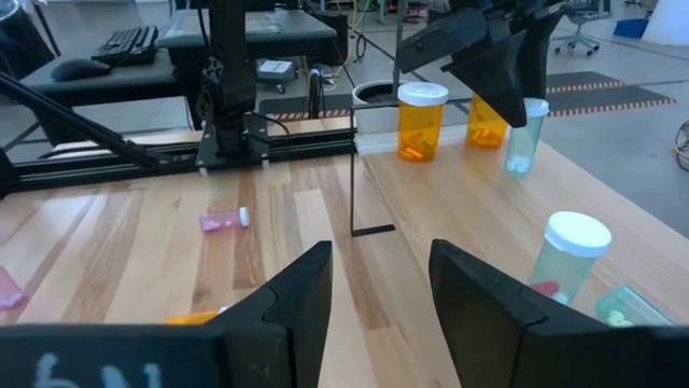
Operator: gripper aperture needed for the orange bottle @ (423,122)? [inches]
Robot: Probably around 1.6 inches.
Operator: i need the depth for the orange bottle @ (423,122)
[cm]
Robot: Looks like 31.8 centimeters.
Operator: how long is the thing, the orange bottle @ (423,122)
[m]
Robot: close to 0.074 meters
